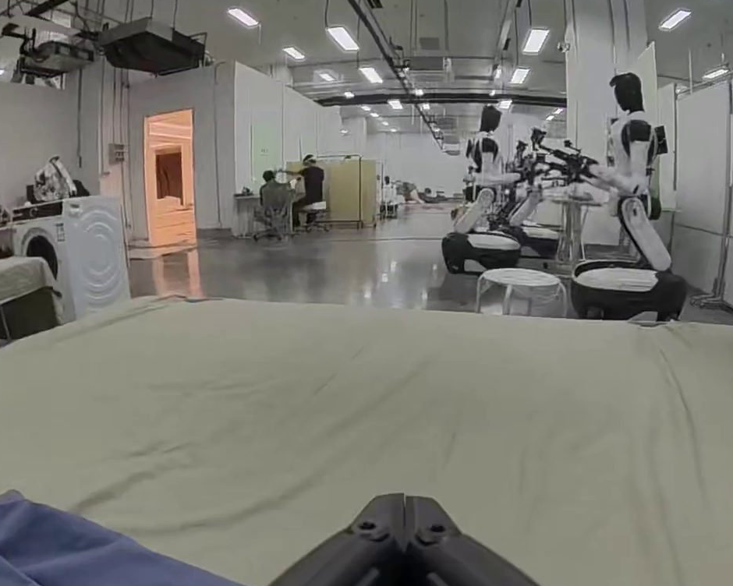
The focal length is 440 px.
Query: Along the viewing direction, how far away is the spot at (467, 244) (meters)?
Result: Approx. 3.916 meters
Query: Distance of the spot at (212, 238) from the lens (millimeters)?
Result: Approx. 7663 millimeters
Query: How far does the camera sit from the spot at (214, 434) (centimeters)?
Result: Approx. 54.0 centimeters
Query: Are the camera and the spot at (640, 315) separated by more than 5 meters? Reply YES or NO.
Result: NO
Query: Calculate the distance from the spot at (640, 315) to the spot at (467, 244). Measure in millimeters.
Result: Approx. 1883 millimeters
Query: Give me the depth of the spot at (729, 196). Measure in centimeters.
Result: Approx. 257.3 centimeters
